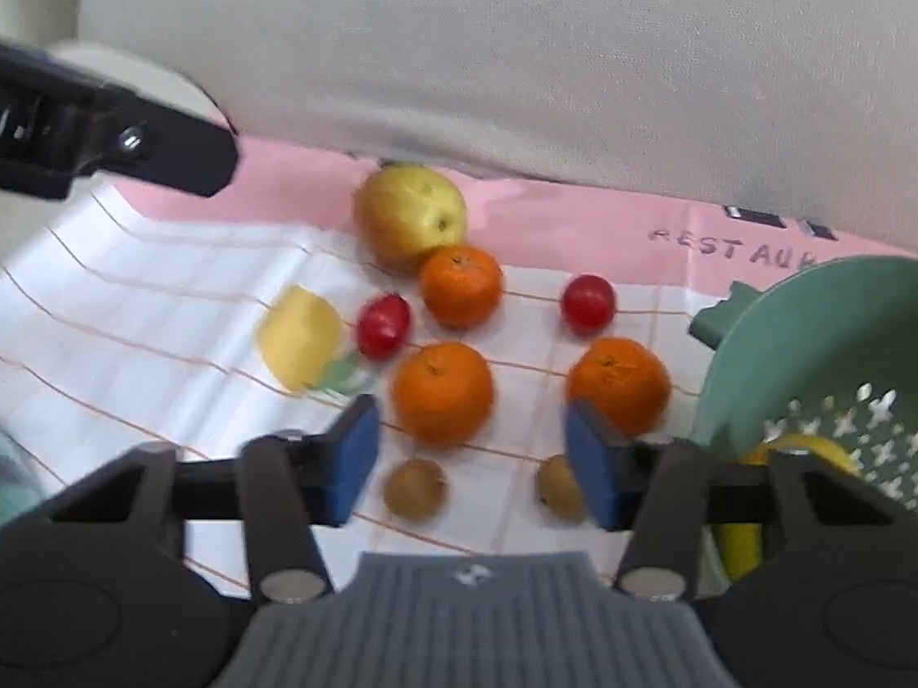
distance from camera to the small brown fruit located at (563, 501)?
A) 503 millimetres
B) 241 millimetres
B)

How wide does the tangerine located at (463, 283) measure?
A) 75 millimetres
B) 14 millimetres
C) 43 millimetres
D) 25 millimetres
C)

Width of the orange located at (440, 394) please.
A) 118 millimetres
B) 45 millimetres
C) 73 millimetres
B)

